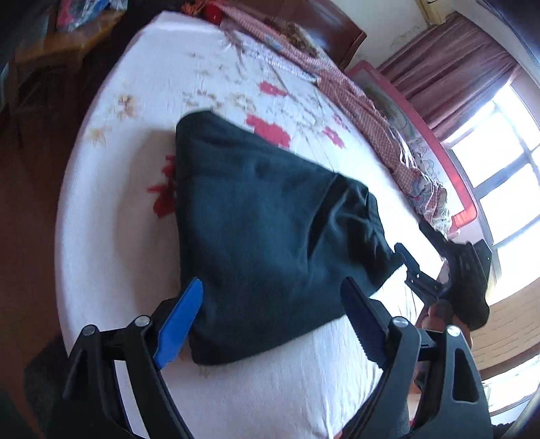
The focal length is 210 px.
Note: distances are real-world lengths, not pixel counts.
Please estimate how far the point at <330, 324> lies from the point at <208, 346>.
about 0.175 metres
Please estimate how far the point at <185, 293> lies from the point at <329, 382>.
about 0.231 metres
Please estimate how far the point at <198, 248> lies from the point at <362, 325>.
about 0.128 metres
